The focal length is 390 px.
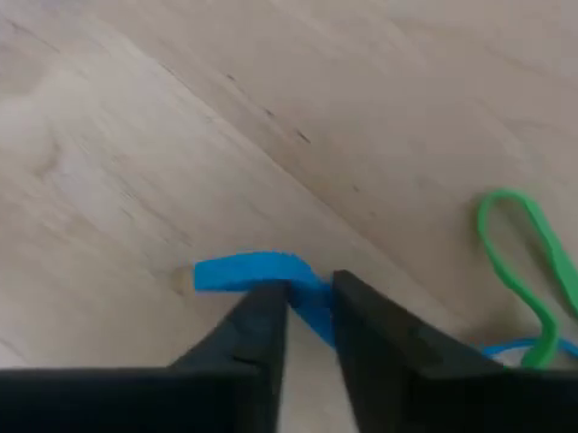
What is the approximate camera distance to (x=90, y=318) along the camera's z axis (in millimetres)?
102

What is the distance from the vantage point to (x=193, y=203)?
3.86 inches

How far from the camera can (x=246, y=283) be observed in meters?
0.10

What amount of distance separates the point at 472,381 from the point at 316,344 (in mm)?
61

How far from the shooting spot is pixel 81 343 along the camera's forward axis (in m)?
0.10

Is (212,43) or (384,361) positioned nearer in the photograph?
(384,361)

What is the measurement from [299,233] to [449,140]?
4.3cm

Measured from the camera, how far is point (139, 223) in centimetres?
9.8

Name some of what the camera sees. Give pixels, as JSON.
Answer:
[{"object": "blue band", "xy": [249, 273]}]

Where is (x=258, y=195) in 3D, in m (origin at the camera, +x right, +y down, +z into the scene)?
(-0.008, -0.005, 0.098)

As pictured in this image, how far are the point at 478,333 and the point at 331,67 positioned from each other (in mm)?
78

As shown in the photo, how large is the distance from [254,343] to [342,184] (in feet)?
0.16

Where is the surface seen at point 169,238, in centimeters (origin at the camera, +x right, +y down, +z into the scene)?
(-3.1, 0.6, 9.9)

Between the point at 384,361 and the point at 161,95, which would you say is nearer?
the point at 384,361

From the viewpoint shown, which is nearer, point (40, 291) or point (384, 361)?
point (384, 361)

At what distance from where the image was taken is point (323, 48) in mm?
93

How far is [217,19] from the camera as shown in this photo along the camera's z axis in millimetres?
92

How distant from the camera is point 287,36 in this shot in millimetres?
92
